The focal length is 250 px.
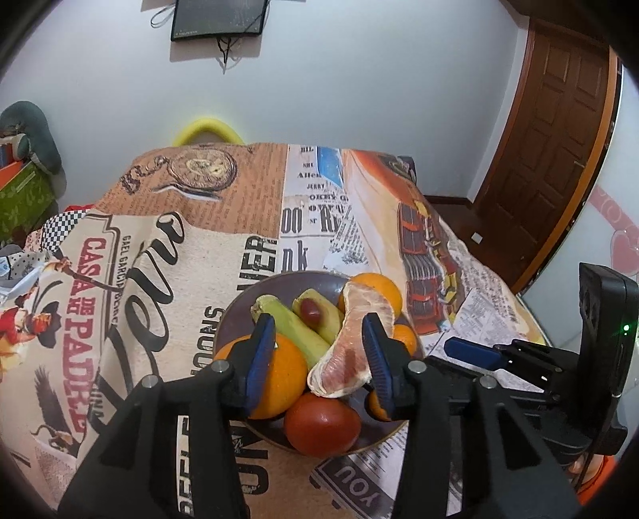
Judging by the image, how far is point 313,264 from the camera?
12.09 inches

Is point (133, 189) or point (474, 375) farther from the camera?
point (133, 189)

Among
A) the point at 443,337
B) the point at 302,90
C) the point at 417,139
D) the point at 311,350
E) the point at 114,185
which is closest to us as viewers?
the point at 311,350

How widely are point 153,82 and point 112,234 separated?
0.989 metres

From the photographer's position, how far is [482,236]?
1.657 metres

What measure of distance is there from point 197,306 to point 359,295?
0.539 feet

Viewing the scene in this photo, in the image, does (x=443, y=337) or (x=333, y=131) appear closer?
(x=443, y=337)

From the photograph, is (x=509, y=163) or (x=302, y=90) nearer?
(x=302, y=90)

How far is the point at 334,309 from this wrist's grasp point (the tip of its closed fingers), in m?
0.092

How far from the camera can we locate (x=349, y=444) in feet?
0.404

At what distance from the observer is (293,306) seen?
22.5 centimetres

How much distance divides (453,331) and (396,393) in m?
0.231

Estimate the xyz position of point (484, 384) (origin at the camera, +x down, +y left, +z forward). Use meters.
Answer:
(0.043, -0.056, 0.061)

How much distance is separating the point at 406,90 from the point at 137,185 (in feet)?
4.650

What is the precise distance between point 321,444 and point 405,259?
270mm

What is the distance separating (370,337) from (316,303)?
4.75 inches

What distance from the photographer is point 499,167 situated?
5.069 feet

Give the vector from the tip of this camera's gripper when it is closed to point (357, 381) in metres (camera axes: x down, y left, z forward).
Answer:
(0.047, -0.025, 0.015)

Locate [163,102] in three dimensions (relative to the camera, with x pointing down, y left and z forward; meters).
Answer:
(-0.708, 0.715, 0.788)

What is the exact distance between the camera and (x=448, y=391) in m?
0.063

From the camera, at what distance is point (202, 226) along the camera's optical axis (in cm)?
31.3

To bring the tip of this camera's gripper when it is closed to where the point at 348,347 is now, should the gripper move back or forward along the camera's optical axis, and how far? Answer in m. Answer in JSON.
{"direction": "forward", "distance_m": 0.027}

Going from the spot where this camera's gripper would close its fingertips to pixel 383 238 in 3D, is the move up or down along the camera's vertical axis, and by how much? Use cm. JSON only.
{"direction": "up", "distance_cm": 6.2}

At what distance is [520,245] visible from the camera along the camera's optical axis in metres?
1.504

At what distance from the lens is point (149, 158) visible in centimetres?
34.9

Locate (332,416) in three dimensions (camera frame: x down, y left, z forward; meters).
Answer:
(0.097, -0.007, 0.127)

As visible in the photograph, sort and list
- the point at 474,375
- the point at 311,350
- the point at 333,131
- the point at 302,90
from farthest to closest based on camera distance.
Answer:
1. the point at 333,131
2. the point at 302,90
3. the point at 311,350
4. the point at 474,375
